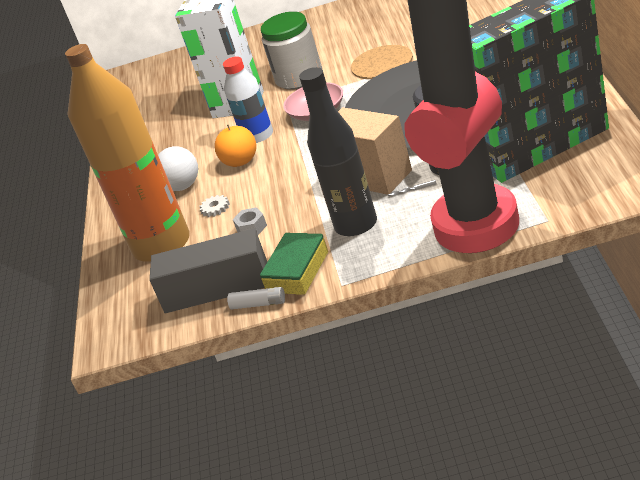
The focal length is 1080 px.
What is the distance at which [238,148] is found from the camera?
160.7 cm

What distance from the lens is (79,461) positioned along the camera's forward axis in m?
2.35

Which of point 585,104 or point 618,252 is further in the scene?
point 618,252

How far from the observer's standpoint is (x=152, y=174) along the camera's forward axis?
1.44 meters

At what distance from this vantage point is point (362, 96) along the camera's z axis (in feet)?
5.55

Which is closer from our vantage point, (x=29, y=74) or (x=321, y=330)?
(x=321, y=330)

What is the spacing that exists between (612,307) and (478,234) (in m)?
1.09

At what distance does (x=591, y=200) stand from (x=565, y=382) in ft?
2.92

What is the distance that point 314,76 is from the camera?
1.31m

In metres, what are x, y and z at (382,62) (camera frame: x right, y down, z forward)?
(0.103, -0.292, 1.780)

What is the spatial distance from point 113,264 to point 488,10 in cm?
78.4

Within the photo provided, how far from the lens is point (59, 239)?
309.8 centimetres

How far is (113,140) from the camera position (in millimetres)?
1389

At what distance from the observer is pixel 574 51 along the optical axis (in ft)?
4.54

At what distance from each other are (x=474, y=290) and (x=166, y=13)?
0.95 metres

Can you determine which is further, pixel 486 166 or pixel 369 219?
pixel 369 219

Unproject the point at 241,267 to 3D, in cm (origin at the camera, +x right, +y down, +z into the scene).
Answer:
(-9.9, 3.5, 136.7)
